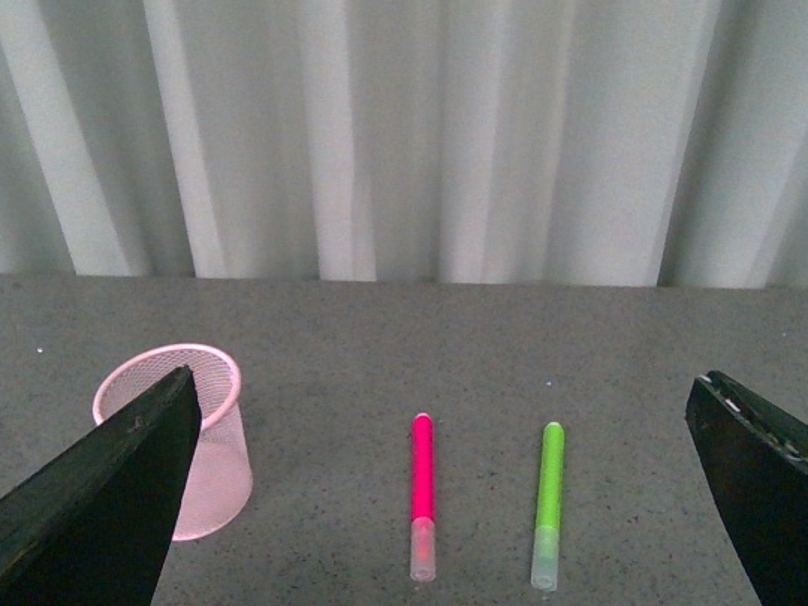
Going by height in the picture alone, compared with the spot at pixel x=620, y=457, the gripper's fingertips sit higher.
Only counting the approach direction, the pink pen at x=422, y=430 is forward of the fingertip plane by 25.3 centimetres.
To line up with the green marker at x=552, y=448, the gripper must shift right.
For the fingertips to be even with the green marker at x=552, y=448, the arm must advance 23.3 centimetres.
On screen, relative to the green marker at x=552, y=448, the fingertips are higher.
